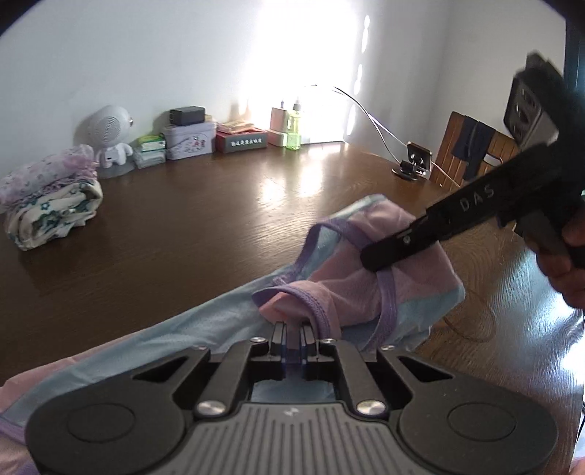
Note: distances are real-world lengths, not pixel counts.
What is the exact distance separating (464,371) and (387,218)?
142 millimetres

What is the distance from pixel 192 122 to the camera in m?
0.457

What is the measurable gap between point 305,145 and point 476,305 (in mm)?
521

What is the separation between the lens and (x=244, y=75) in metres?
0.513

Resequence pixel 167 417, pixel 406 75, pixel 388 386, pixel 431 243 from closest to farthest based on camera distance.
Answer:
1. pixel 167 417
2. pixel 388 386
3. pixel 431 243
4. pixel 406 75

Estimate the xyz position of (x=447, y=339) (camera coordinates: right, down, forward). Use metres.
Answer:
(0.135, 0.067, 0.203)

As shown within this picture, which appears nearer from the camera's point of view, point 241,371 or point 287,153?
point 241,371

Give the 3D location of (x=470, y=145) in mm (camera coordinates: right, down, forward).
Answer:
(636, -420, 753)

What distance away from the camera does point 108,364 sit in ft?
0.482

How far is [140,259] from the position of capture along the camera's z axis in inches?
9.60

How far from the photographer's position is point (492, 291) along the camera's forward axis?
26.0 cm

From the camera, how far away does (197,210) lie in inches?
12.82

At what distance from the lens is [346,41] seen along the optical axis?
23.29 inches

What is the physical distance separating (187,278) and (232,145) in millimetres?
368

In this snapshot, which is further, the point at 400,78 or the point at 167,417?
the point at 400,78

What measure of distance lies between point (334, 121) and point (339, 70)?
0.552ft

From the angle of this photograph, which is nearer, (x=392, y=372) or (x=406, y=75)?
(x=392, y=372)

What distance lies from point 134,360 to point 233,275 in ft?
0.383

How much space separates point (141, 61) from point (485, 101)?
1316 mm

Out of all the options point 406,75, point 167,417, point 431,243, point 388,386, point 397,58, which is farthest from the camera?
point 406,75

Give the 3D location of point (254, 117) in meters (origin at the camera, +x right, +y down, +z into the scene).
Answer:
(-0.094, -0.359, 0.599)

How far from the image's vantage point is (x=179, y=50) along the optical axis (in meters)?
0.392

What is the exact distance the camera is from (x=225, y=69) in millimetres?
479
